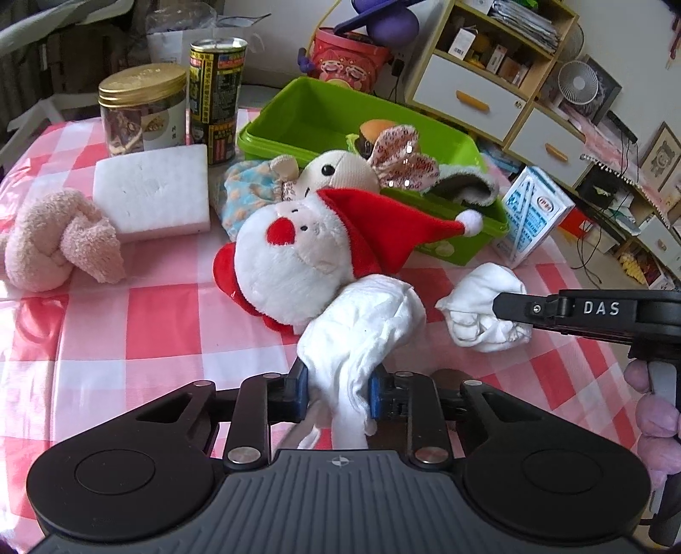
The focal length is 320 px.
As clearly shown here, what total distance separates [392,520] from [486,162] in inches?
23.49

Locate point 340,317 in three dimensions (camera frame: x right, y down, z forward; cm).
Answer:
(0.0, 1.3, 13.9)

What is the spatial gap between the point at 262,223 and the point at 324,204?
0.037 meters

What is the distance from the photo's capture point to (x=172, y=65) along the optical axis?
8.17 inches

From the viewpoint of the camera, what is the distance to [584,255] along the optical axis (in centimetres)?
111.1

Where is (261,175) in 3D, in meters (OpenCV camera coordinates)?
(-0.057, -0.081, 0.217)

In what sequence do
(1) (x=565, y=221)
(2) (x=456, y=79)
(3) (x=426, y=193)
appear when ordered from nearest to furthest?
1. (3) (x=426, y=193)
2. (2) (x=456, y=79)
3. (1) (x=565, y=221)

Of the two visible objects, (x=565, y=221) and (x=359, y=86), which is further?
(x=565, y=221)

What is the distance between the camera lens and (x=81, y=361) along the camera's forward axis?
156 mm

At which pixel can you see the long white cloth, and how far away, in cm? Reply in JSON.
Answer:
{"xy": [361, 333], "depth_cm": 13.1}

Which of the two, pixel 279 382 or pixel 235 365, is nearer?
pixel 279 382

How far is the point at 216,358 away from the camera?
190mm

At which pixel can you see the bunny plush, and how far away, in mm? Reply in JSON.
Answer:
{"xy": [340, 171], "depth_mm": 198}

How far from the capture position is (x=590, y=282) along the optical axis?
1.005 meters

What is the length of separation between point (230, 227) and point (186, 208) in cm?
3.8

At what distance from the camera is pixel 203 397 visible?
0.275 ft

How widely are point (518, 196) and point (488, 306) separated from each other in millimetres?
172

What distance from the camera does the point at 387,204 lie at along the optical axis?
0.181 metres

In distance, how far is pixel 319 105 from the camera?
37.3 centimetres

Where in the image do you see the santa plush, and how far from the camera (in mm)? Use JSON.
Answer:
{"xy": [297, 255], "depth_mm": 162}
